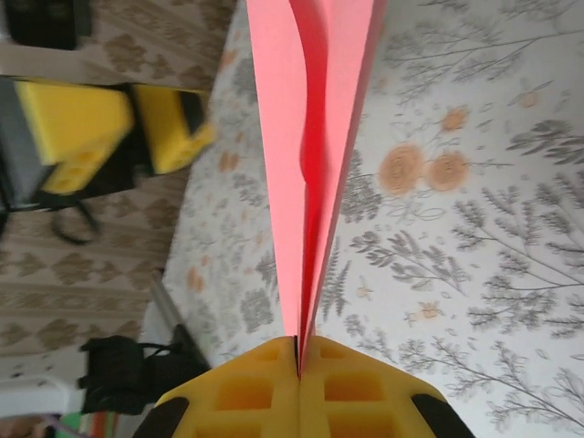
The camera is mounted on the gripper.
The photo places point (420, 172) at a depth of 10.6 inches.
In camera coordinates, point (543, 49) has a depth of 8.4 inches.
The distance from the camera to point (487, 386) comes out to 8.1 inches.
